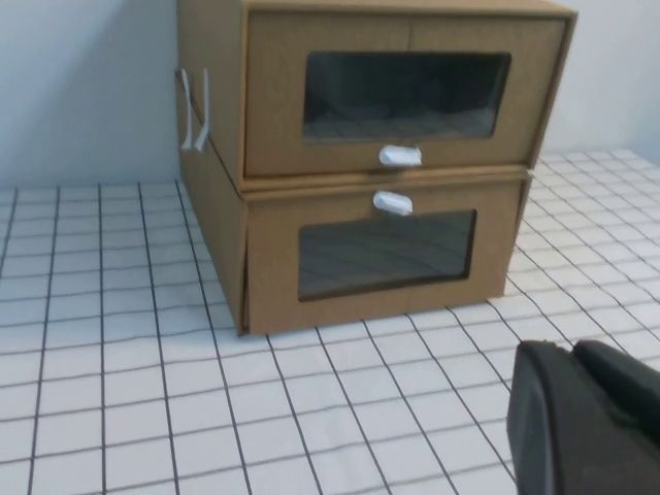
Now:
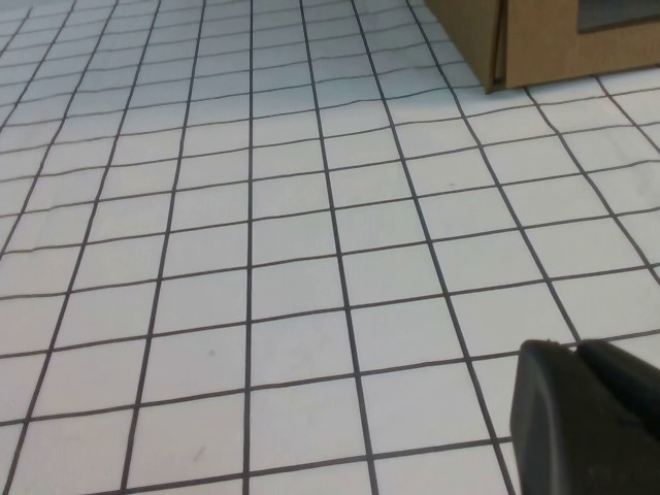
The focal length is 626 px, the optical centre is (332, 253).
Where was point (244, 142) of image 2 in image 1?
[35, 375]
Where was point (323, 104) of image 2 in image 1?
[108, 338]
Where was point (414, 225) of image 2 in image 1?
[167, 463]
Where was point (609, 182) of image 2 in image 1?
[310, 423]
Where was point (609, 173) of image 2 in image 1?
[311, 416]
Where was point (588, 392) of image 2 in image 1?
on the gripper
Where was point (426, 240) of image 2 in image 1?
[174, 478]
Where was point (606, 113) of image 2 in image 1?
[318, 361]
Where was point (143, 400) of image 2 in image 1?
out of view
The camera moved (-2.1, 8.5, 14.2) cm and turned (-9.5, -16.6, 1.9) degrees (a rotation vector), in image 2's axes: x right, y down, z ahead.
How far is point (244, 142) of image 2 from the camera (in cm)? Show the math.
Match in image 1: (35, 375)
Lens distortion: small
Corrected for the turn = (35, 375) rotated by (9.5, 16.6, -1.9) degrees = (241, 269)
Parallax in y = 269 - 142 = 127 px
Pixels from centre = 269 - 253 = 16 px
Depth = (focal length * move down - pixels from centre * move ahead) / parallax = (626 * 8.5 - 16 * 14.2) / 127 = (5321 - 227.2) / 127 = 5093.8 / 127 = 40.1 cm
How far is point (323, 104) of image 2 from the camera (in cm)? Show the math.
Match in image 1: (108, 338)
Lens distortion: small
Corrected for the turn = (108, 338) rotated by (9.5, 16.6, -1.9) degrees = (301, 235)
Parallax in y = 235 - 104 = 131 px
Pixels from centre = 235 - 253 = -18 px
Depth = (focal length * move down - pixels from centre * move ahead) / parallax = (626 * 8.5 - (-18) * 14.2) / 131 = (5321 - (-255.6)) / 131 = 5576.6 / 131 = 42.6 cm
